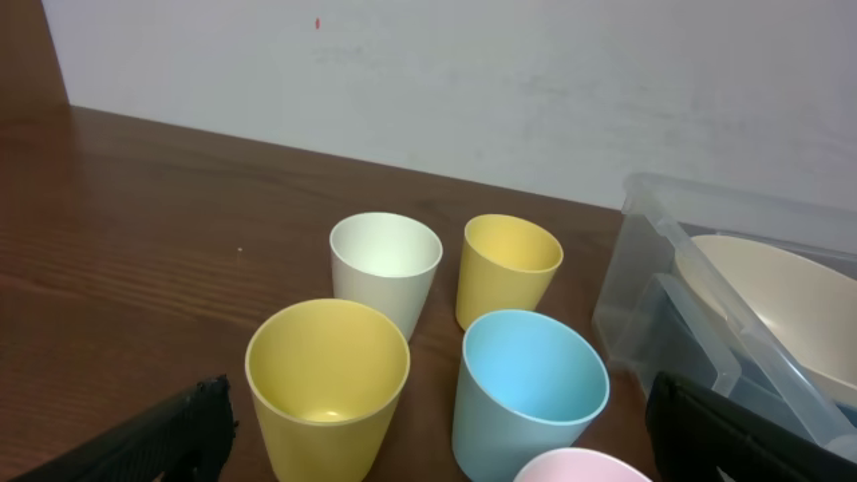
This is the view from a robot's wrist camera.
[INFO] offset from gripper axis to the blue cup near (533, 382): 6.4 centimeters to the right / 12.5 centimeters down
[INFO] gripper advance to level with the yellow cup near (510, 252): 25.4 centimeters
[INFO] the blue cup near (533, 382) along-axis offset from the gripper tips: 13.3 centimeters
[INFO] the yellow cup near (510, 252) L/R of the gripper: right
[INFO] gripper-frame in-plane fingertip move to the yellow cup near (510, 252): 6.7 centimeters to the right / 9.6 centimeters down
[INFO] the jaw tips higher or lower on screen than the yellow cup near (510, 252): lower
